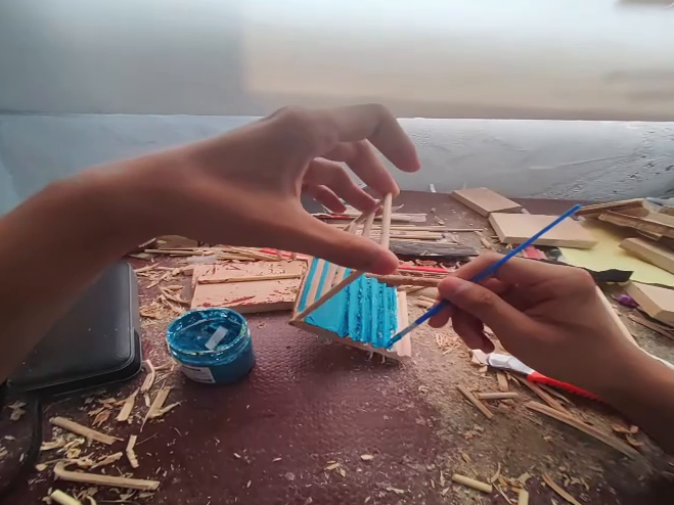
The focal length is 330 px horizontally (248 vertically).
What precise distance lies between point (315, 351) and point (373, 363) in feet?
0.159

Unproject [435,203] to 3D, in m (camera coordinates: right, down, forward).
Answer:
(0.162, -0.105, 0.580)

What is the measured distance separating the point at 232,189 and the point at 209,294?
7.72 inches

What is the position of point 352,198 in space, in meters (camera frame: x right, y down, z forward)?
(0.010, -0.046, 0.230)

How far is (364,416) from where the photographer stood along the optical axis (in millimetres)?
209

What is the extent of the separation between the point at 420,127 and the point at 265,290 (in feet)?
1.429

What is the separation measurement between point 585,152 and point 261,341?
70.4 centimetres

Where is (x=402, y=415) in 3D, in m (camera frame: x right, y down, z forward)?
(0.046, 0.149, 0.212)

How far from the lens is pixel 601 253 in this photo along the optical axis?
44.0 cm

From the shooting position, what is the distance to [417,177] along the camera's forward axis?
62.5cm

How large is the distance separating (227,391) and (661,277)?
19.26 inches

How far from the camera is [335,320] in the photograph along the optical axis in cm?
23.5

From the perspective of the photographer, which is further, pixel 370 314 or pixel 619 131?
pixel 619 131

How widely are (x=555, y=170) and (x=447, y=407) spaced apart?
25.27 inches

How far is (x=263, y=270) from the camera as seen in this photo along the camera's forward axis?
34.1 centimetres

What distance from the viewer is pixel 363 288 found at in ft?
0.923

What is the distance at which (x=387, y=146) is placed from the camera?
0.588 feet

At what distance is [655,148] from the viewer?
65.0 centimetres

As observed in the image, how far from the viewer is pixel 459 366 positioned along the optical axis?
0.259 m
